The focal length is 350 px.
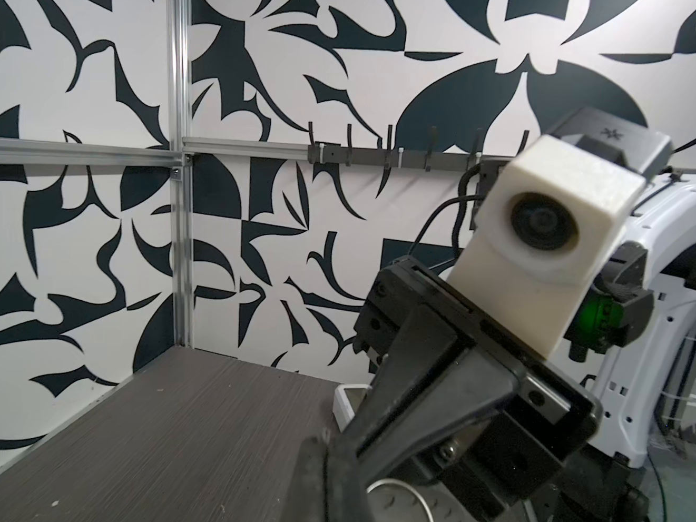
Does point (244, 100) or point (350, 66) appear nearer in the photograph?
point (350, 66)

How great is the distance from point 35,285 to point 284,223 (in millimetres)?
446

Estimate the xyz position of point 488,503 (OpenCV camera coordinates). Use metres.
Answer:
(0.058, 0.096, 0.155)

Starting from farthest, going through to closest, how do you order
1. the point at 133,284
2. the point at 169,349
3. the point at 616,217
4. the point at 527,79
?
the point at 169,349, the point at 133,284, the point at 527,79, the point at 616,217

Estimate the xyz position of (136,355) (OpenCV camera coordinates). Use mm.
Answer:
(-460, 191, 734)

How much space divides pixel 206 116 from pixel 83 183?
0.294 m

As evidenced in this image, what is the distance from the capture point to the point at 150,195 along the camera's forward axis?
721 millimetres

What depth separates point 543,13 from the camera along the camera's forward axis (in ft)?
2.039

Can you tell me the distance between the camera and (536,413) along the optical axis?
0.490ft

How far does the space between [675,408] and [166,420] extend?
2.974 ft

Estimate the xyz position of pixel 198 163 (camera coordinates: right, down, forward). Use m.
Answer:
(-0.342, -0.210, 0.782)

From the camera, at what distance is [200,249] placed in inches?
32.54

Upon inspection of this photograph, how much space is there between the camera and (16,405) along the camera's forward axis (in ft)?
1.637

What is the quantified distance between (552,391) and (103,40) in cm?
76.1

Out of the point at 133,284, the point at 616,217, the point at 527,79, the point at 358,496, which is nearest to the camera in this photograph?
the point at 358,496

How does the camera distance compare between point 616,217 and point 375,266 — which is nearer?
point 616,217

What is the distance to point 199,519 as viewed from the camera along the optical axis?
0.434 metres

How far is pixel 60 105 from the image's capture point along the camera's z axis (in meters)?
0.508

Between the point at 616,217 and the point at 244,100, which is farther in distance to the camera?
the point at 244,100

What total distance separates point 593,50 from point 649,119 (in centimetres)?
14.5

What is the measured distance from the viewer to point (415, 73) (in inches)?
26.44

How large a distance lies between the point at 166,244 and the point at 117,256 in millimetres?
139

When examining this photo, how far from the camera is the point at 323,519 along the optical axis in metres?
0.067
